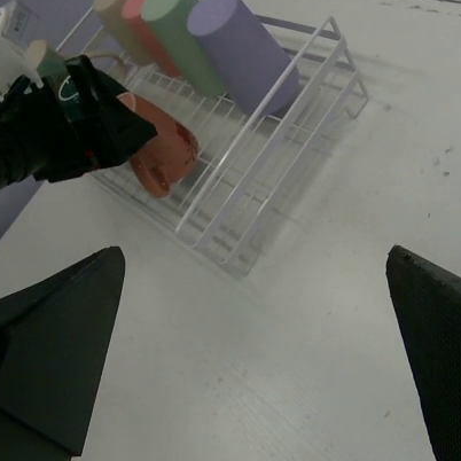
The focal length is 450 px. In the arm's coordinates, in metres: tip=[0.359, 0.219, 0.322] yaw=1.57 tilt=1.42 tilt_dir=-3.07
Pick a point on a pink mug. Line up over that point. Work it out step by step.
Pink mug: pixel (168, 157)
Spot straight below the gripper: (413, 374)
Error right in the picture ≈ -0.217 m
Error up in the picture ≈ 0.235 m
Picture right, in the arm's axes = (cos(yaw), sin(yaw)) = (cos(1.57), sin(1.57)) = (0.001, 1.000)
Picture up, in the arm's axes = (-sin(yaw), cos(yaw)) = (-1.000, 0.001)
Move = error right × picture right + error up × picture up = -0.217 × (0.001, 1.000) + 0.235 × (-1.000, 0.001) = (-0.235, -0.217) m
Target = tip + move = (0.359, 0.219) + (-0.235, -0.217) = (0.124, 0.002) m
Distance to move = √((-0.235)² + (-0.217)²) = 0.320 m
Lined up to begin with (within 0.02 m)? 0.320 ≥ 0.02, so no
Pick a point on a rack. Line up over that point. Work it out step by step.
Rack: pixel (233, 200)
Spot straight below the gripper: (413, 374)
Error right in the picture ≈ -0.125 m
Error up in the picture ≈ 0.152 m
Picture right, in the arm's axes = (cos(yaw), sin(yaw)) = (cos(1.57), sin(1.57)) = (0.001, 1.000)
Picture up, in the arm's axes = (-sin(yaw), cos(yaw)) = (-1.000, 0.001)
Move = error right × picture right + error up × picture up = -0.125 × (0.001, 1.000) + 0.152 × (-1.000, 0.001) = (-0.152, -0.125) m
Target = tip + move = (0.359, 0.219) + (-0.152, -0.125) = (0.207, 0.094) m
Distance to move = √((-0.152)² + (-0.125)²) = 0.197 m
Lined up to begin with (within 0.02 m)? 0.197 ≥ 0.02, so no
